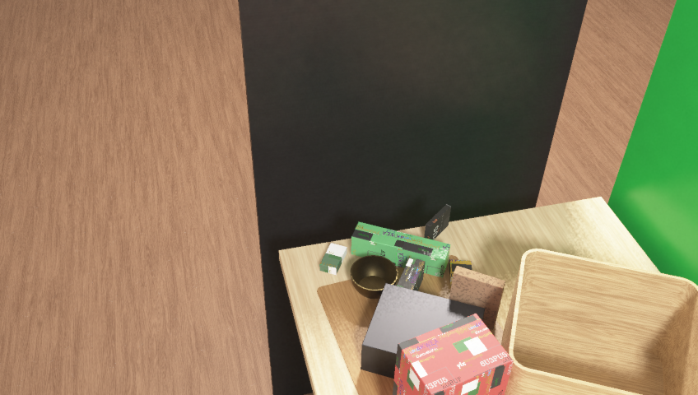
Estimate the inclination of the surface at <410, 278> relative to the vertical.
90°
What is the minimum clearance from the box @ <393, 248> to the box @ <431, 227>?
1.2 in
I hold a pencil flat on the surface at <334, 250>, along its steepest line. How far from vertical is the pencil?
90°
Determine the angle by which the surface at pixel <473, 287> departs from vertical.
0°
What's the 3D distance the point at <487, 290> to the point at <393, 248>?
7.9 in
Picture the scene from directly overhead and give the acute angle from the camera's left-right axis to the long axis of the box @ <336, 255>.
71°
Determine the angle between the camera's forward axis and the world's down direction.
49°
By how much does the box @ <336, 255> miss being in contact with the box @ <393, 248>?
0.3 in
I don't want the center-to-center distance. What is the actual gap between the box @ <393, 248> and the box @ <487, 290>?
2.6 in
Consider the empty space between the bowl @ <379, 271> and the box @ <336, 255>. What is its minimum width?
1.4 in
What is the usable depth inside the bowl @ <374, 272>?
1.4 in
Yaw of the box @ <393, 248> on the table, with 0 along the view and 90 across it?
72°
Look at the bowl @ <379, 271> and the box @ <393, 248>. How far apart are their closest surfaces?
1.0 in
